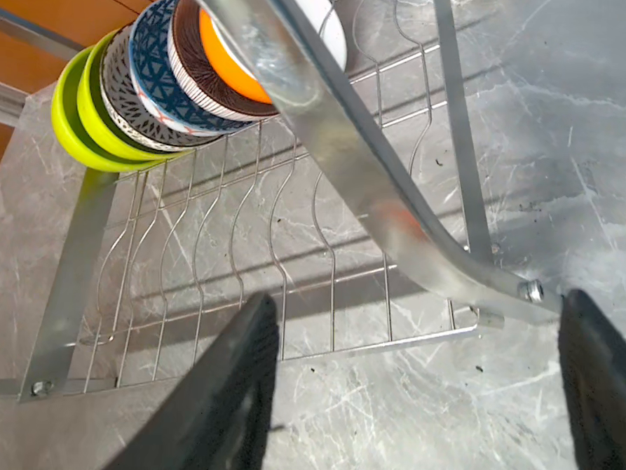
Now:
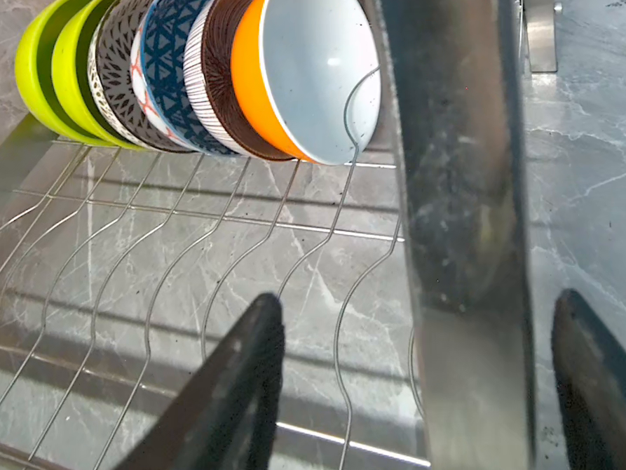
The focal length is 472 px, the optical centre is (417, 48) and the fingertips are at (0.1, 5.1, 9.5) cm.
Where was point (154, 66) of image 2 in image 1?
[158, 88]
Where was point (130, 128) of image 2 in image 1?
[163, 141]
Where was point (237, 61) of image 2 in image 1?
[212, 54]
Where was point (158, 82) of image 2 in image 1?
[167, 99]
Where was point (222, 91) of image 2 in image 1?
[217, 83]
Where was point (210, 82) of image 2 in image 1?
[203, 80]
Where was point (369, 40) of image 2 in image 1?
out of view
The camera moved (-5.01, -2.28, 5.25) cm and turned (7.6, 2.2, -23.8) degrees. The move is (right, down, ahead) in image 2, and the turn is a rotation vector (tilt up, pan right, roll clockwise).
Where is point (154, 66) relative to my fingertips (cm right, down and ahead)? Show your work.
Same point in image 1: (158, 88)
Lens distortion: small, but non-square pixels can throw off triangulation
Depth ≈ 28.0 cm
Right of the camera = (x − centre x) × depth ÷ focal length = (154 − 417) × 28.0 ÷ 472 = -15.6 cm
Down from the camera = (y − centre y) × depth ÷ focal length = (66 − 48) × 28.0 ÷ 472 = 1.1 cm
Offset = (right, down, depth) − fingertips = (-15.6, 1.1, 28.0) − (0.1, 5.1, 9.5) = (-15.7, -4.0, 18.5) cm
Between the fingers? no
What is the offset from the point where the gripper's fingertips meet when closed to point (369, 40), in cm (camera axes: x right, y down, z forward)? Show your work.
Same point in image 1: out of view, so can't triangulate
Depth ≈ 34.4 cm
Right of the camera = (x − centre x) × depth ÷ focal length = (369 − 417) × 34.4 ÷ 472 = -3.5 cm
Down from the camera = (y − centre y) × depth ÷ focal length = (40 − 48) × 34.4 ÷ 472 = -0.6 cm
Offset = (right, down, depth) − fingertips = (-3.5, -0.6, 34.4) − (0.1, 5.1, 9.5) = (-3.6, -5.7, 24.9) cm
Between the fingers? no
